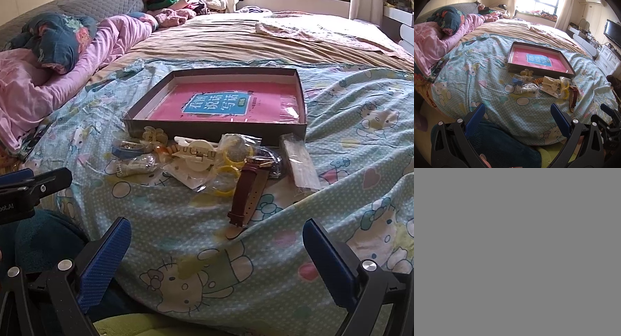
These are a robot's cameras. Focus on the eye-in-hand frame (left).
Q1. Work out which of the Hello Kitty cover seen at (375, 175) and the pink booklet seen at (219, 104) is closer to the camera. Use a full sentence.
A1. In the comparison between the Hello Kitty cover seen at (375, 175) and the pink booklet seen at (219, 104), the closer to the camera is the Hello Kitty cover.

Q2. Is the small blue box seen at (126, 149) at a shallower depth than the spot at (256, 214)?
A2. no

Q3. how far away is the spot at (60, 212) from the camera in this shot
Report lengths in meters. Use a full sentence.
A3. The depth of the spot at (60, 212) is 0.309 meters.

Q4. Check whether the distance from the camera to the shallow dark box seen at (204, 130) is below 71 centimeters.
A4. yes

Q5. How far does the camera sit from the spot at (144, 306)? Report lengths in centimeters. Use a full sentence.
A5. Measured from the camera, the spot at (144, 306) is 23.3 centimeters away.

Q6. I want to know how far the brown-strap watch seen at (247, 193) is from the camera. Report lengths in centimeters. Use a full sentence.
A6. The range from the camera to the brown-strap watch seen at (247, 193) is 20.7 centimeters.

